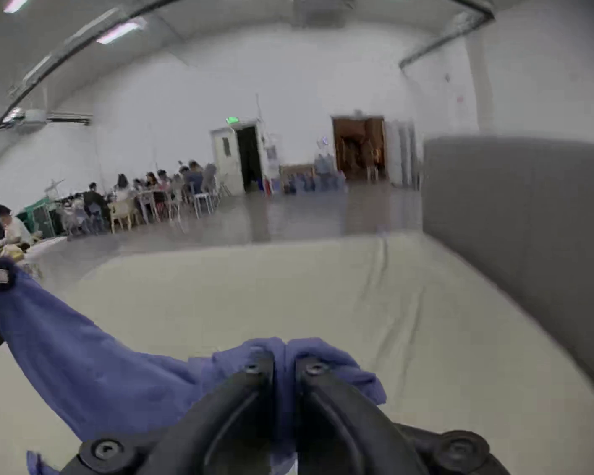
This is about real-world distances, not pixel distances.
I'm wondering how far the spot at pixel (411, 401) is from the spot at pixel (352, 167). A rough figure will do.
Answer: Around 7.6 metres
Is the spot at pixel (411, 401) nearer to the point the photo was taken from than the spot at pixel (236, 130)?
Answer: Yep
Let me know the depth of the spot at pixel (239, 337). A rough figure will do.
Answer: Around 0.6 metres
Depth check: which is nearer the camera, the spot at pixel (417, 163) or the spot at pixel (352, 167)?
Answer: The spot at pixel (417, 163)
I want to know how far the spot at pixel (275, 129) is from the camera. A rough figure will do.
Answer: Around 6.4 metres
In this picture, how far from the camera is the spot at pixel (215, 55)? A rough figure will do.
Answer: Around 5.5 metres
